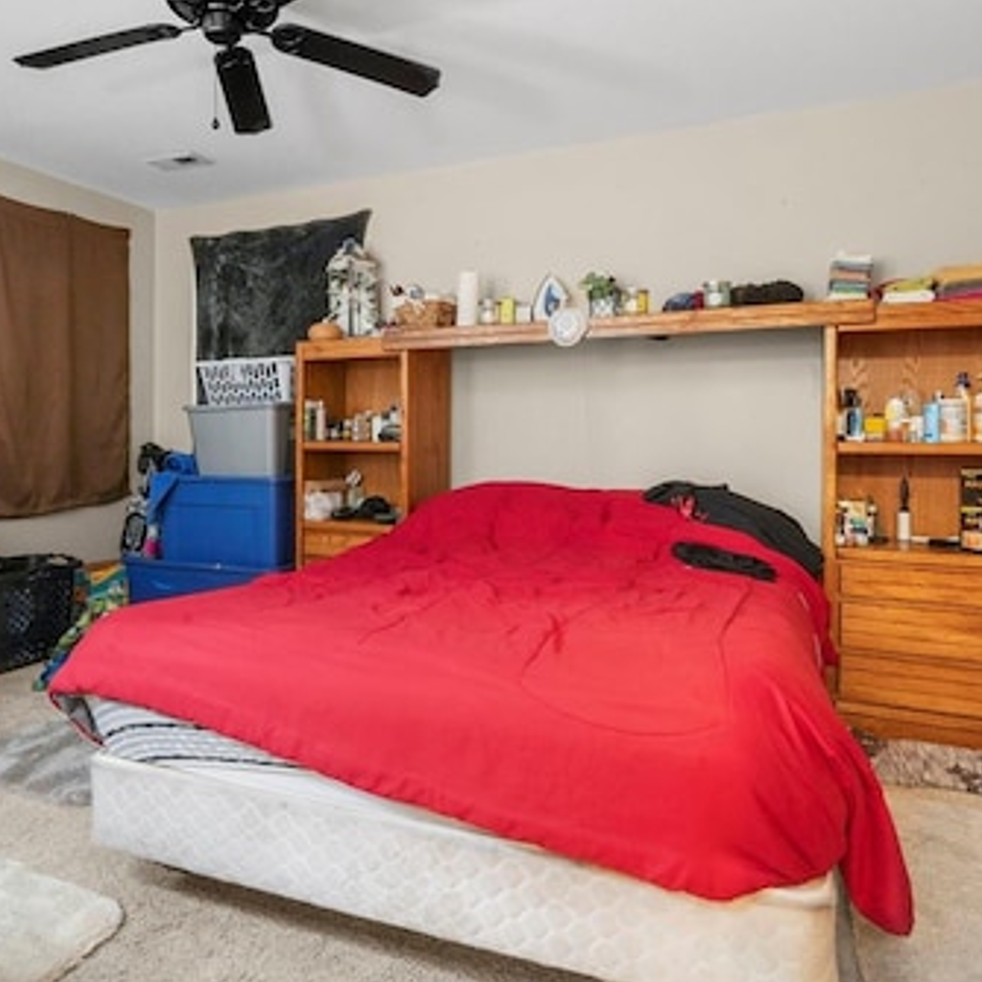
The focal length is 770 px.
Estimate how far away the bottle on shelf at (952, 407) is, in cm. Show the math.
Edges: (958, 372), (958, 442)
Physical size ≈ 26.5 cm
Apparent size = 442 - 372 = 70 px
Distance = focal length · physical size / apparent size = 770 · 26.5 / 70 = 291.5 cm
